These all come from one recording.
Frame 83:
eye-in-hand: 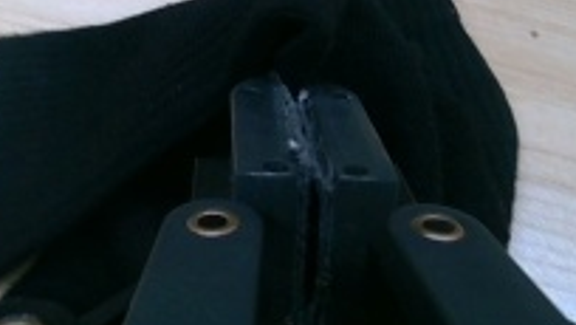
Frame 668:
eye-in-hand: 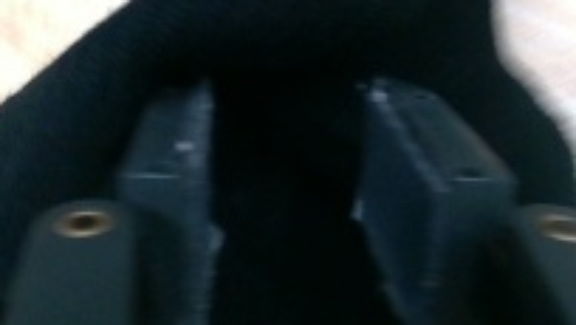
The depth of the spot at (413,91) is 9.4 centimetres.
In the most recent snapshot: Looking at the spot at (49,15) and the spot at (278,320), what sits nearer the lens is the spot at (278,320).
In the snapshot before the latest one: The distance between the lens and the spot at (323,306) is 8.6 centimetres.
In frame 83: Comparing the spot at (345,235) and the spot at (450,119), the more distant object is the spot at (450,119).
